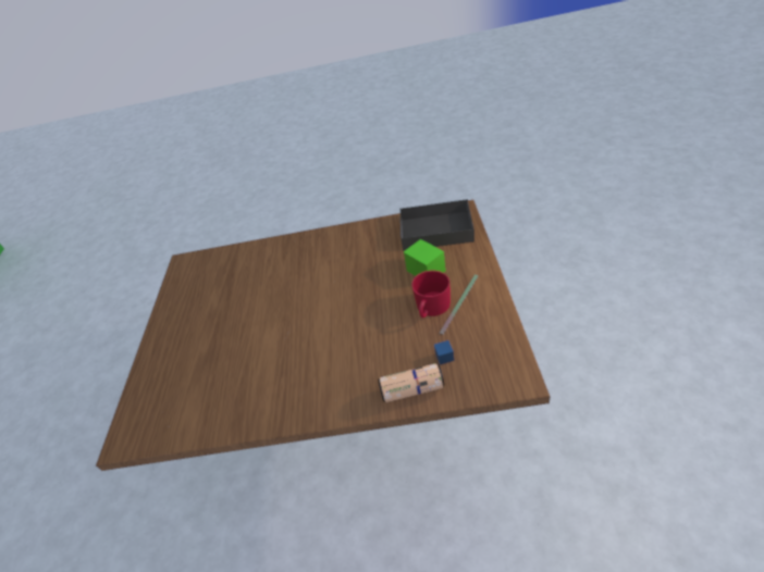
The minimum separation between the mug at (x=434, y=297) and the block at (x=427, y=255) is 2.7 cm.
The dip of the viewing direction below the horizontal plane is 43°.
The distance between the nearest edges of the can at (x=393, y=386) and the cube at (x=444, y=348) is 2.2 cm.
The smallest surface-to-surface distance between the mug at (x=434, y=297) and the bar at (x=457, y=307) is 1.4 cm.
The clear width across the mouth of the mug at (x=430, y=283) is 8.6 cm.
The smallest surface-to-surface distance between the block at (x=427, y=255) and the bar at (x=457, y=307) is 7.8 cm.
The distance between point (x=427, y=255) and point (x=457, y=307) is 16.0 cm.
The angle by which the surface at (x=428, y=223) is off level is 0°.
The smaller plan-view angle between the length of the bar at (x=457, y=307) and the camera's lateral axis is 60°.
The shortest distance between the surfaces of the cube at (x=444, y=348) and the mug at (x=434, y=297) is 8.9 cm.
